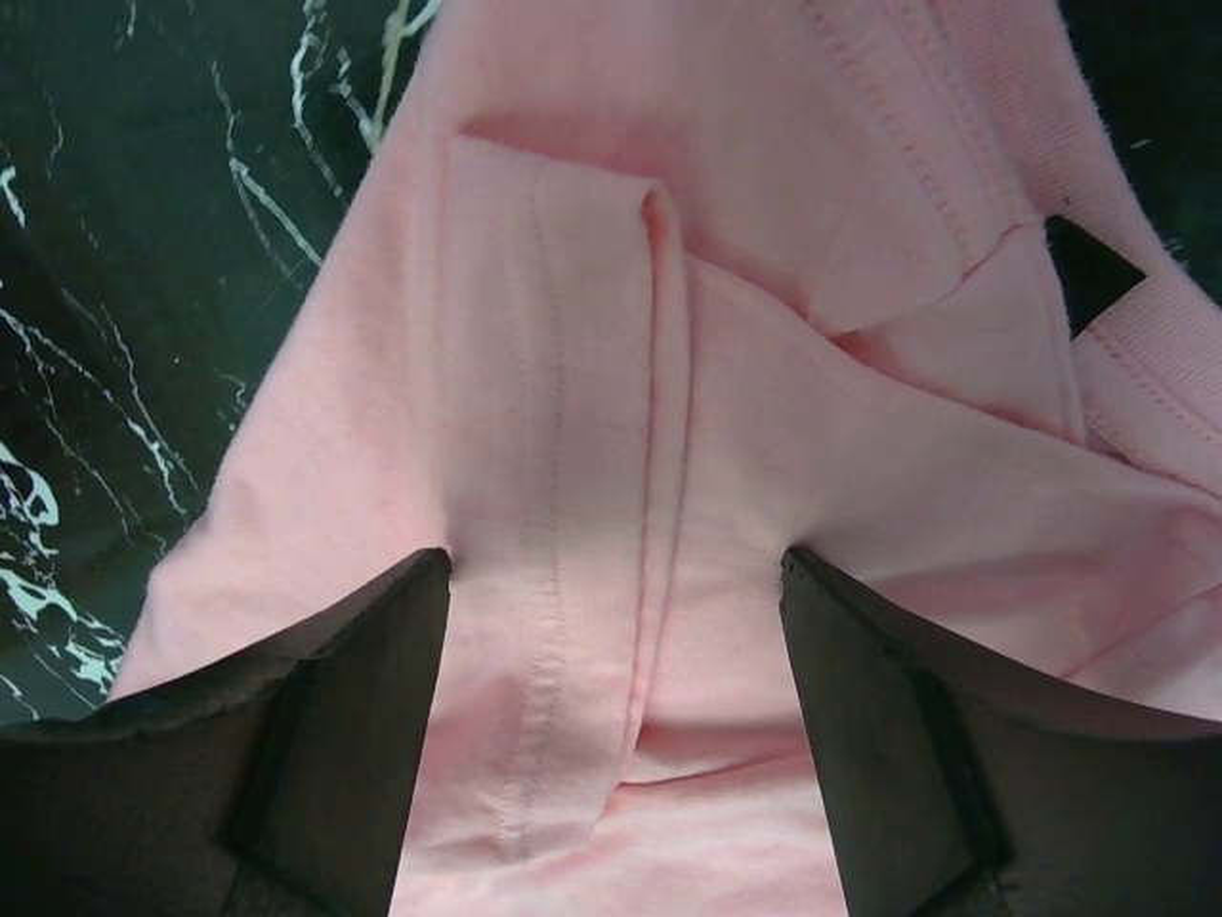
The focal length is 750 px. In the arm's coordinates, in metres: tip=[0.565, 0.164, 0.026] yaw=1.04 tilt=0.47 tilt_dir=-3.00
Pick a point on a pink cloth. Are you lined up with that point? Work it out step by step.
Pink cloth: at (684, 295)
Going straight down, the gripper lands at: (609, 564)
Offset right in the picture ≈ 0.013 m
Offset up in the picture ≈ 0.054 m
Picture right, in the arm's axes = (cos(yaw), sin(yaw)) = (cos(1.04), sin(1.04)) = (0.506, 0.862)
Picture up, in the arm's axes = (-sin(yaw), cos(yaw)) = (-0.862, 0.506)
Move = offset right × picture right + offset up × picture up = 0.013 × (0.506, 0.862) + 0.054 × (-0.862, 0.506) = (-0.040, 0.039) m
New position = tip + move = (0.565, 0.164) + (-0.040, 0.039) = (0.525, 0.203) m
Length of the move = √((-0.040)² + 0.039²) = 0.056 m
Lined up (within 0.02 m)? 0.056 ≥ 0.02, so no
